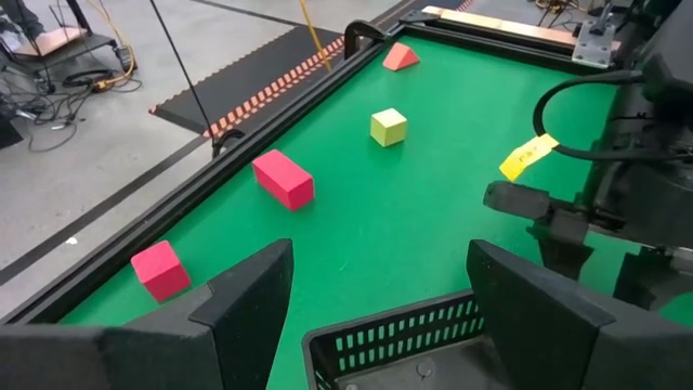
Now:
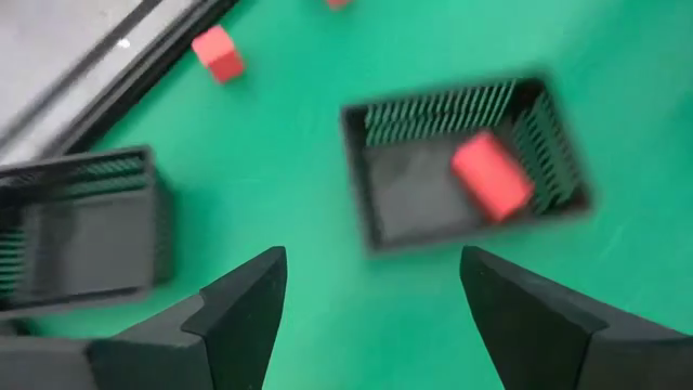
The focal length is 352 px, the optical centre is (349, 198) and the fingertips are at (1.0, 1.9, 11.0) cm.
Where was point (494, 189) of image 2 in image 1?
out of view
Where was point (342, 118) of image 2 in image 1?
[308, 346]
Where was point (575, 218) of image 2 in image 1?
out of view
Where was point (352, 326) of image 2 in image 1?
out of view
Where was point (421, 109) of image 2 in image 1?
[401, 327]
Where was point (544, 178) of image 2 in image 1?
out of view
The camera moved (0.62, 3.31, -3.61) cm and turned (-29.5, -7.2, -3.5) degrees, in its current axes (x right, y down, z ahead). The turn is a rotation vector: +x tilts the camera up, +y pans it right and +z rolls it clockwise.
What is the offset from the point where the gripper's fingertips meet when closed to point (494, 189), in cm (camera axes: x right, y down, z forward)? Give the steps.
Same point in image 1: out of view, so can't triangulate
Estimated depth ~ 27.3 cm
Right of the camera = (x - centre x) * depth / focal length = (494 - 349) * 27.3 / 352 = 11.2 cm
Down from the camera = (y - centre y) * depth / focal length = (189 - 198) * 27.3 / 352 = -0.7 cm
From the fingertips = (right, down, depth) - fingertips = (11.2, -0.7, 27.3) - (1.0, 1.9, 11.0) = (10.2, -2.6, 16.3) cm
Between the fingers? no
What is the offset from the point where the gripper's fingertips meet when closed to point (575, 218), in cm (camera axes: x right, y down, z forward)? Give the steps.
Same point in image 1: out of view, so can't triangulate
Estimated depth ~ 23.2 cm
Right of the camera ~ 15.1 cm
Down from the camera ~ 1.3 cm
From the fingertips = (right, down, depth) - fingertips = (15.1, 1.3, 23.2) - (1.0, 1.9, 11.0) = (14.1, -0.6, 12.2) cm
Between the fingers? no
